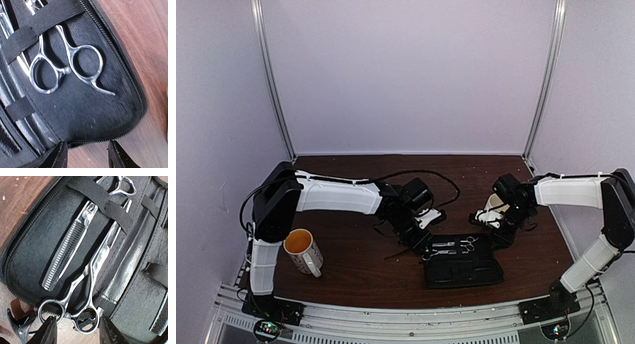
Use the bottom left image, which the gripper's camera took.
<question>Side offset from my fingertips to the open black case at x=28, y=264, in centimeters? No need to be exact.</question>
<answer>4 centimeters to the left.</answer>
